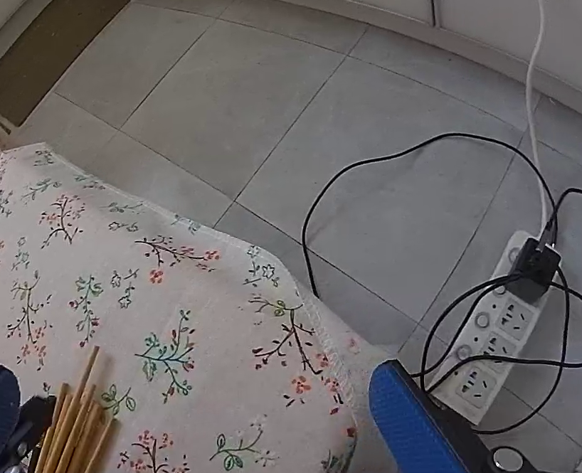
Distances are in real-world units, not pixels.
- Next, the distance between point (x=341, y=314) and point (x=300, y=75).
- 37.5 cm.
- Which has the lower depth value, point (x=300, y=75) or point (x=61, y=147)?
- Point (x=300, y=75).
- How far off is point (x=255, y=378) from whoever took this picture?
- 23.9 cm.
- Quick one: how much further out is point (x=243, y=79) than point (x=202, y=336)?
- 43.2 cm.
- Let me know the depth of point (x=13, y=19).
- 97.7 cm.
- Tell me how far into the scene point (x=341, y=314) sits, measured from the camera.
- 50.3 cm.
